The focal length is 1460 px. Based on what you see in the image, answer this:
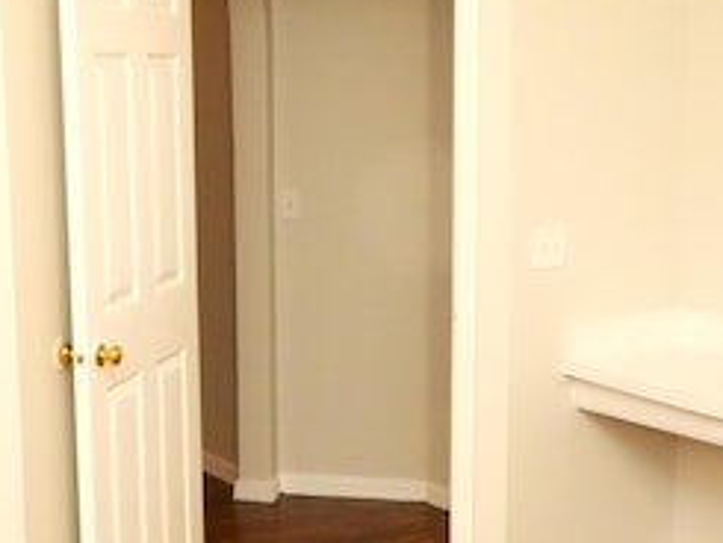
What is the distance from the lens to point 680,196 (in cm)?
431

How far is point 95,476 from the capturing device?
346 centimetres

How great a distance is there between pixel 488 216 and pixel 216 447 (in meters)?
2.26

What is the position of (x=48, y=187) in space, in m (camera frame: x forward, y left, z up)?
(3.42, 0.73, 0.20)

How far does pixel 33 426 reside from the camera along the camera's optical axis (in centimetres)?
334

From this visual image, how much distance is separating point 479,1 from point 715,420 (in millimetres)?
1253

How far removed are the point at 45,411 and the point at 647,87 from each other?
76.3 inches

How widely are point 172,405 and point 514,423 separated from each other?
3.08 feet

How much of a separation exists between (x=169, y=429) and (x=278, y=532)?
133 centimetres

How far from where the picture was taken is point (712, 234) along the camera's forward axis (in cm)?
424

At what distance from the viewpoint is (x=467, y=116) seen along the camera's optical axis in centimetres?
395

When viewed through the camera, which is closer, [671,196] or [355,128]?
[671,196]

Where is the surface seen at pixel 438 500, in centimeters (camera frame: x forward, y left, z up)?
(541, -28, -85)

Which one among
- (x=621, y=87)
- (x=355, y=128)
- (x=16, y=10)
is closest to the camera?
(x=16, y=10)

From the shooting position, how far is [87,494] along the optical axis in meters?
3.44

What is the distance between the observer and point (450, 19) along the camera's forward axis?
5134 millimetres

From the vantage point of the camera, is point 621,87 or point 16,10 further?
point 621,87

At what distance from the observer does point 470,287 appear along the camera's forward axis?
399 centimetres

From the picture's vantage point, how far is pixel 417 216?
5.36 meters

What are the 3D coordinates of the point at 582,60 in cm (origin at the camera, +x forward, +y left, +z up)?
(404, -60, 58)

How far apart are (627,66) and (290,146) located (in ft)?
5.45

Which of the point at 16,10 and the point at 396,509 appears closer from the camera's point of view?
the point at 16,10

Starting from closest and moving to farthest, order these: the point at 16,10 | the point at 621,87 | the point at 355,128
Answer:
the point at 16,10 < the point at 621,87 < the point at 355,128
